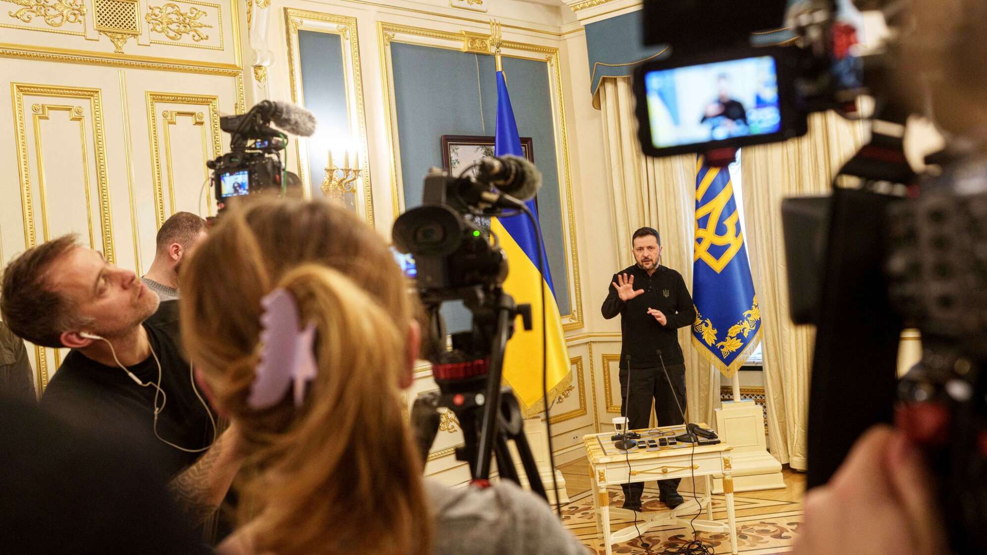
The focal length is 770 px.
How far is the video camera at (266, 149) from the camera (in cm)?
180.5
